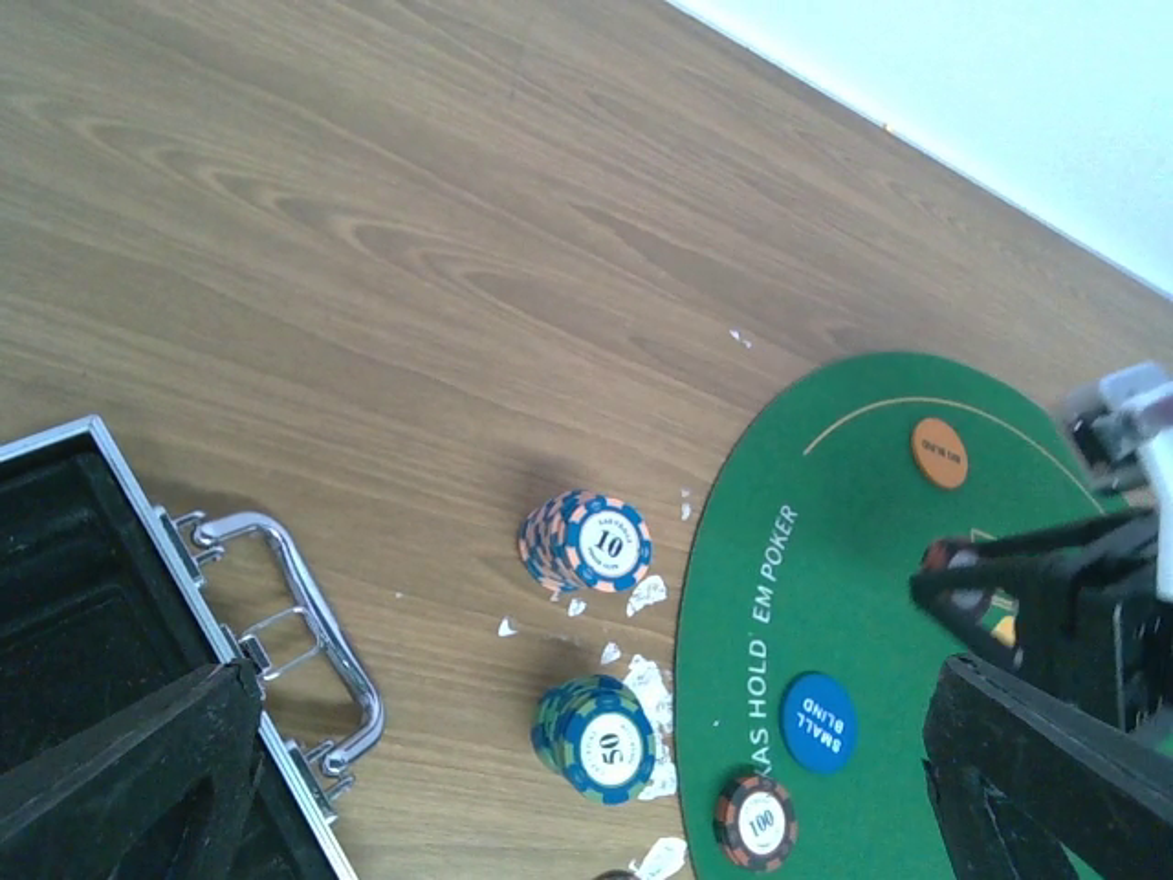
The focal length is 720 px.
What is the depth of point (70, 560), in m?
0.248
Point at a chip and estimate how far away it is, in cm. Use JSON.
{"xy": [756, 824], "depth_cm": 32.8}
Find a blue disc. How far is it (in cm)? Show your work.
Pixel: (820, 725)
Endpoints: (818, 673), (818, 772)
Span in the image = 772 - 673 = 99 px
Physical span: about 4.8 cm
Distance from the camera = focal length * physical span / span in the image = 720 * 4.8 / 99 = 34.9 cm
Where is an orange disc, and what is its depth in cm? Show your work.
Pixel: (939, 450)
Endpoints: (923, 420), (957, 487)
Span in the image = sqrt((957 - 923)^2 + (487 - 420)^2) = 75 px
Physical span: about 5.0 cm
Distance from the camera = focal length * physical span / span in the image = 720 * 5.0 / 75 = 48.0 cm
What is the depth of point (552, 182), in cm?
41.7
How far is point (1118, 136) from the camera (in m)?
0.599
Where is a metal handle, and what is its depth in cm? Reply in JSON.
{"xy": [213, 532], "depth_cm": 26.3}
